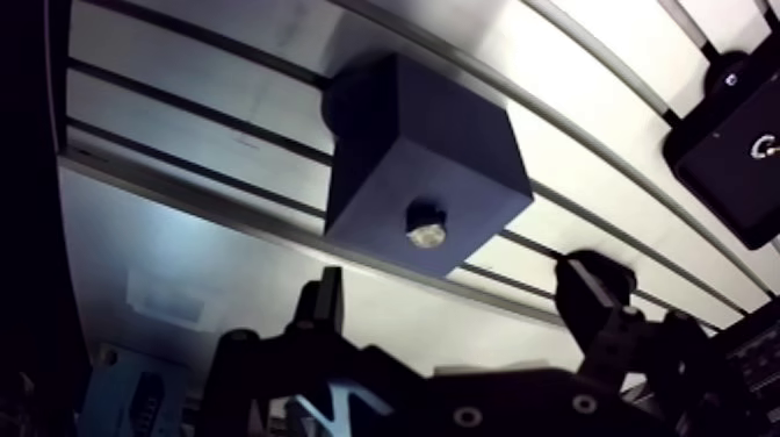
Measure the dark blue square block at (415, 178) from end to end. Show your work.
True size ≈ 10.1 cm
Opposite edges: (386, 262), (451, 80)
Size in the image = sqrt((451 - 386)^2 + (262 - 80)^2) = 193 px
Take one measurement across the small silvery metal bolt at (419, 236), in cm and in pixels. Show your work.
True size ≈ 1.8 cm
Opposite edges: (406, 236), (445, 236)
Size in the image = 445 - 406 = 39 px
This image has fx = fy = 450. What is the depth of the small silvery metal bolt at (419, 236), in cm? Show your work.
Depth = focal length * true size / size in the image = 450 * 1.8 / 39 = 20.8 cm
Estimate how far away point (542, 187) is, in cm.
30.0
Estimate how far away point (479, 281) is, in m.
0.381
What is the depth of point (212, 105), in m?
0.243
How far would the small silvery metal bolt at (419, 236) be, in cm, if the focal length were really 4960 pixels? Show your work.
Depth = focal length * true size / size in the image = 4960 * 1.8 / 39 = 228.9 cm
